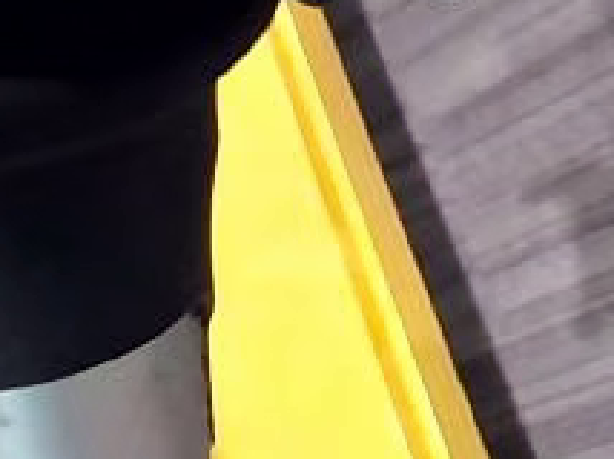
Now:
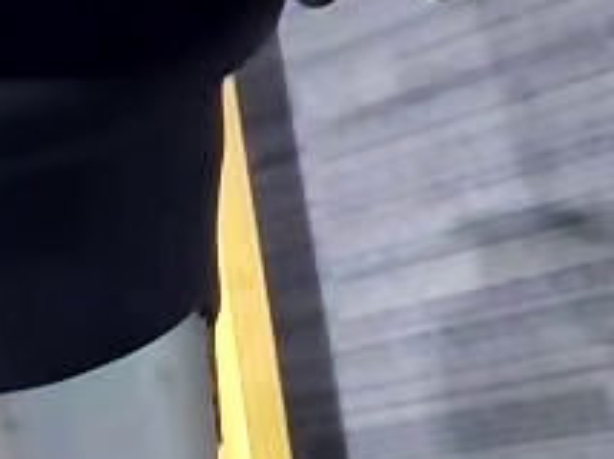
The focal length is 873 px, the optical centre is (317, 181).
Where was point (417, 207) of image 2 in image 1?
[556, 185]
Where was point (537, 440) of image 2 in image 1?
out of view
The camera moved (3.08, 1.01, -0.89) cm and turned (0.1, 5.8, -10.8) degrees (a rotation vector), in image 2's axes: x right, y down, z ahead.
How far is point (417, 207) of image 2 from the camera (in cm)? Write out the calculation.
Same point in image 1: (556, 185)
Lens distortion: small
Without the rotation = (556, 185) rotated by (-0.1, -5.8, 10.8) degrees = (459, 222)
Parallax in x = 459 - 417 = 42 px
Pixels from centre = 459 - 317 = 142 px
Depth = (focal length * move right - pixels from centre * move ahead) / parallax = (873 * 3.08 - 142 * (-0.89)) / 42 = (2688.84 - (-126.38)) / 42 = 2815.22 / 42 = 67.0 cm
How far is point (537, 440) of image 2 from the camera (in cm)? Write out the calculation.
Same point in image 1: out of view, so can't triangulate
Depth by eye: about 60.8 cm
